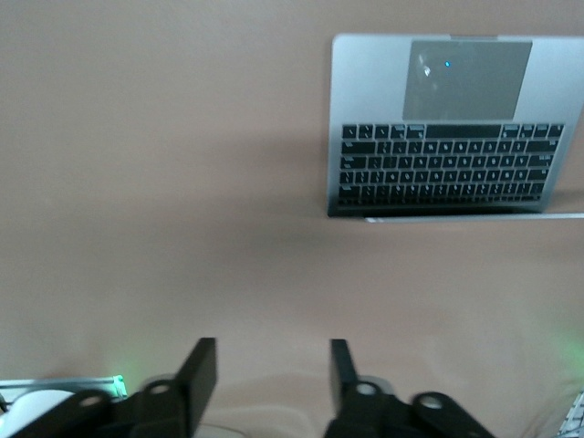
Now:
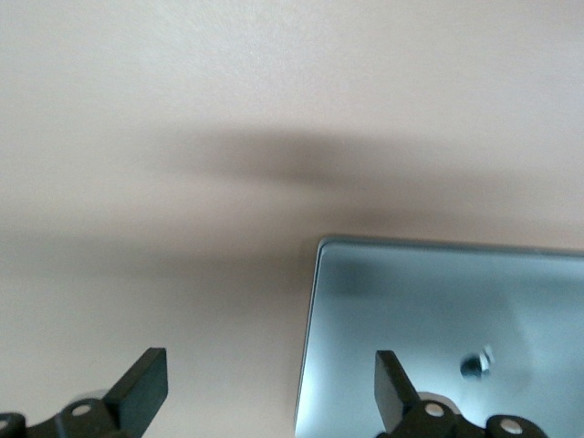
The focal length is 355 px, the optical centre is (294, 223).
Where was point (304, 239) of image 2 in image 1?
[321, 40]
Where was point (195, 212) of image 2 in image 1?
[244, 22]
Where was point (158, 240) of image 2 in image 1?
[219, 48]
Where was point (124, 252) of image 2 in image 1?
[196, 60]
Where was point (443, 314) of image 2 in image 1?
[429, 97]
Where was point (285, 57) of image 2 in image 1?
out of view
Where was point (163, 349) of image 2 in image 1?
on the gripper
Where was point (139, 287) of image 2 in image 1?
[207, 90]
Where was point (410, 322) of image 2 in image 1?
[404, 105]
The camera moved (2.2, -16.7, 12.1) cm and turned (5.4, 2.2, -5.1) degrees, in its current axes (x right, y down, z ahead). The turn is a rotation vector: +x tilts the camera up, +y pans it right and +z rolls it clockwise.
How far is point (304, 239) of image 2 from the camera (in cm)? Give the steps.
Same point in image 1: (321, 40)
Lens distortion: small
Without the rotation = (321, 40) rotated by (-5.4, -2.2, 5.1) degrees = (320, 83)
Parallax in y = 83 - 239 = -156 px
Pixels from centre = 83 - 223 = -140 px
Depth = (focal length × move down - pixels from centre × move ahead) / parallax = (355 × (-16.7) - (-140) × 12.1) / (-156) = (-5928.5 - (-1694)) / (-156) = -4234.5 / (-156) = 27.1 cm
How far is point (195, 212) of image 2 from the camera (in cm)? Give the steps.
Same point in image 1: (244, 22)
Lens distortion: small
Without the rotation = (244, 22) rotated by (-5.4, -2.2, 5.1) degrees = (249, 59)
Parallax in y = 59 - 212 = -153 px
Pixels from centre = 59 - 223 = -164 px
Depth = (focal length × move down - pixels from centre × move ahead) / parallax = (355 × (-16.7) - (-164) × 12.1) / (-153) = (-5928.5 - (-1984.4)) / (-153) = -3944.1 / (-153) = 25.8 cm
